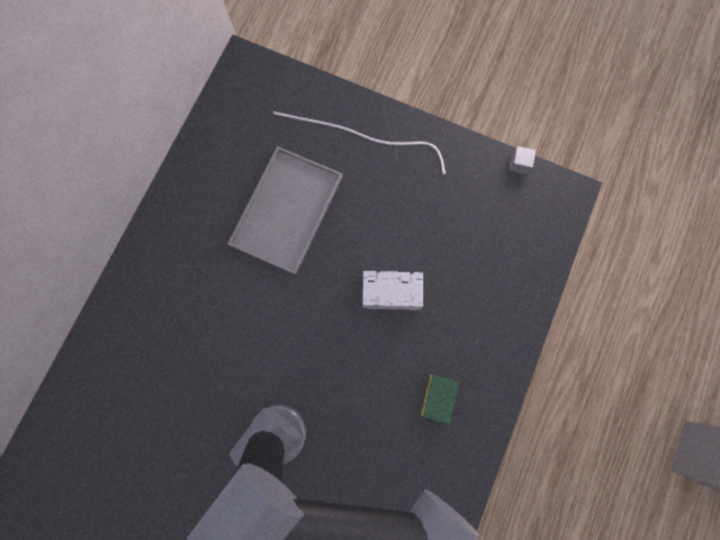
Query: is point 536,30 behind the block located at 522,160 depth-wise
Result: Yep
Query: Tell me whether the tray located at 286,210 is closer to the camera than point 554,105.
Result: Yep
Query: closer one? the box located at 393,290 / point 717,323
Use a full sentence.
Result: For the box located at 393,290 versus point 717,323, closer to the camera is the box located at 393,290.
Query: How far away does point 251,227 sit from the point where this was shot? Use a full sentence.
Result: The camera depth at point 251,227 is 111 cm.
Query: What is the distance between point 536,30 and point 554,105, measured point to point? Use a full sentence.
Result: The real-world distance between point 536,30 and point 554,105 is approximately 39 cm.
Query: Quick one: depth of point 304,495? Use a full sentence.
Result: Measured from the camera, point 304,495 is 100 cm away.
Query: camera to point 204,267 distance pls
Use a full sentence.
Result: The depth of point 204,267 is 109 cm.
Query: depth of point 24,357
Use a full sentence.
Result: Along the camera's viewing axis, point 24,357 is 96 cm out.
